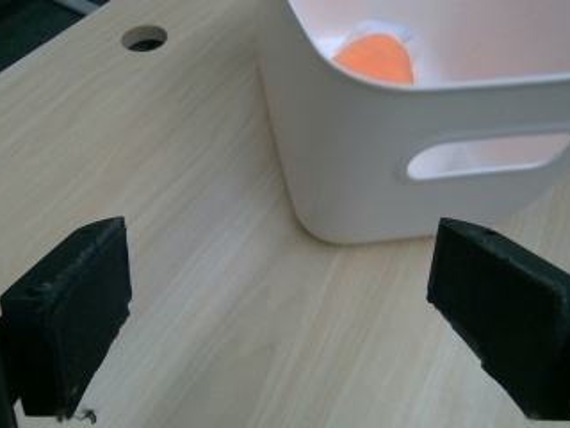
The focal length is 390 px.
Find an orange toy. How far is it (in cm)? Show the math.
Location: (374, 57)
Endpoints: (344, 48), (410, 63)
Apparent size = √((410 − 344)² + (63 − 48)²) = 68 px
Physical size ≈ 5.6 cm
Depth = focal length × physical size ÷ apparent size = 390 × 5.6 ÷ 68 = 32.1 cm
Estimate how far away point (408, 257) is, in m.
0.274
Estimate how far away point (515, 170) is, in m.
0.211
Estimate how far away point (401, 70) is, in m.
0.311
